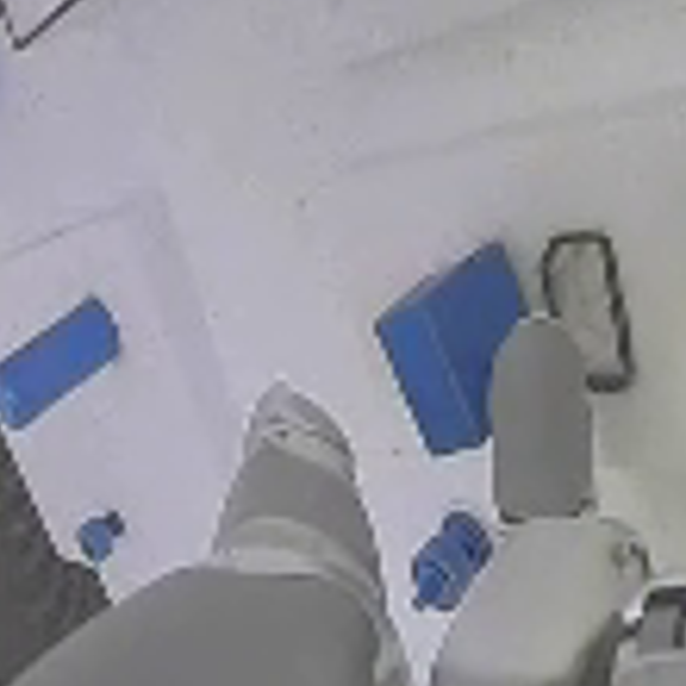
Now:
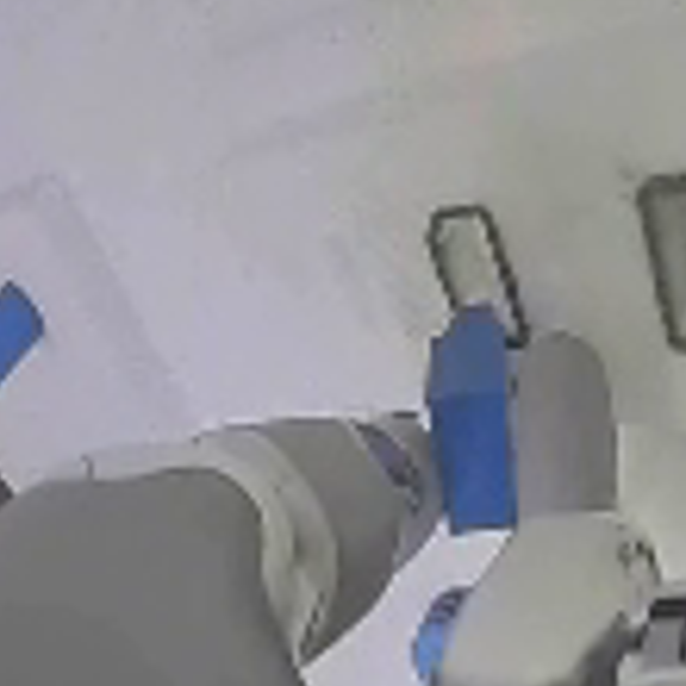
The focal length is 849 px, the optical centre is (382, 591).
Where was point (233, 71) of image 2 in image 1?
[366, 87]
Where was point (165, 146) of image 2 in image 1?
[281, 163]
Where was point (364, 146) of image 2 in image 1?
[490, 169]
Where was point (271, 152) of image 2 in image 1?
[392, 173]
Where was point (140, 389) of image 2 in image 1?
[211, 425]
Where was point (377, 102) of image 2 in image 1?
[509, 125]
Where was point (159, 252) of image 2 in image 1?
[254, 279]
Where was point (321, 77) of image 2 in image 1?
[454, 98]
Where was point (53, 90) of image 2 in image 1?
[174, 98]
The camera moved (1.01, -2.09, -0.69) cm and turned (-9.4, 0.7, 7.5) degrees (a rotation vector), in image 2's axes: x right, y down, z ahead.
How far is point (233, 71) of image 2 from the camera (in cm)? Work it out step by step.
Match in image 1: (366, 87)
Lens distortion: too large to triangulate
Estimated depth: about 13.3 cm
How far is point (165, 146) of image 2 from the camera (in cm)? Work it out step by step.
Match in image 1: (281, 163)
Lens distortion: too large to triangulate
Estimated depth: about 15.6 cm
